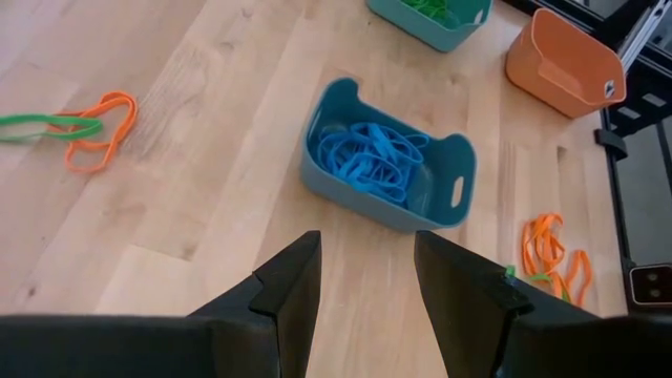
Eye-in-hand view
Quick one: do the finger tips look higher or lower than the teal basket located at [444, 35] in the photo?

Lower.

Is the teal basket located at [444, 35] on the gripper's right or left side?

Right.

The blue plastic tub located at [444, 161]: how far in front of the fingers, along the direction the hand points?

0.241 meters.

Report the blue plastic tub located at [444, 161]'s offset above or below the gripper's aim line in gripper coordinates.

Down by 0.033 meters.

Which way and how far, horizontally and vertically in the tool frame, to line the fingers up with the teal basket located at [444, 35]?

Right by 0.120 meters, up by 0.096 meters.

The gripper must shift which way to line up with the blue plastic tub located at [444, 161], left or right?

Right.

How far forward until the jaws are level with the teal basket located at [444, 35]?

0.367 meters.

